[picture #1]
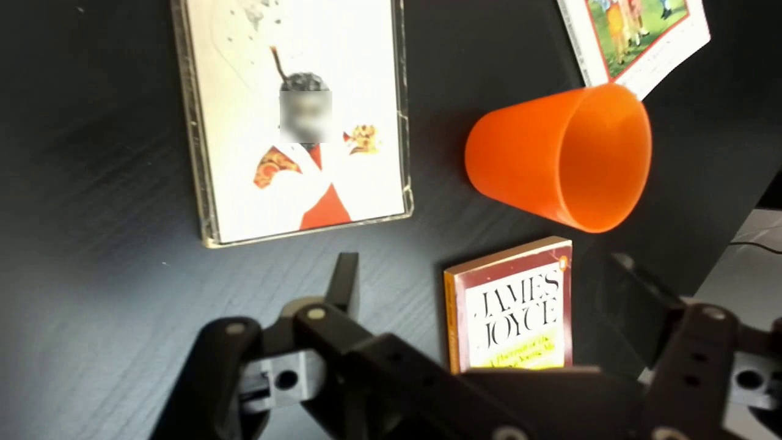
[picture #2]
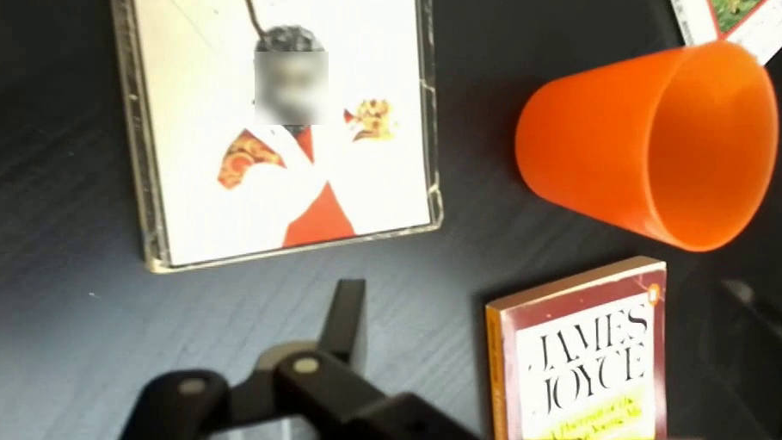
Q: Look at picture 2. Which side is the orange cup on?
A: Right.
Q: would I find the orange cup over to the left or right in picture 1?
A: Right.
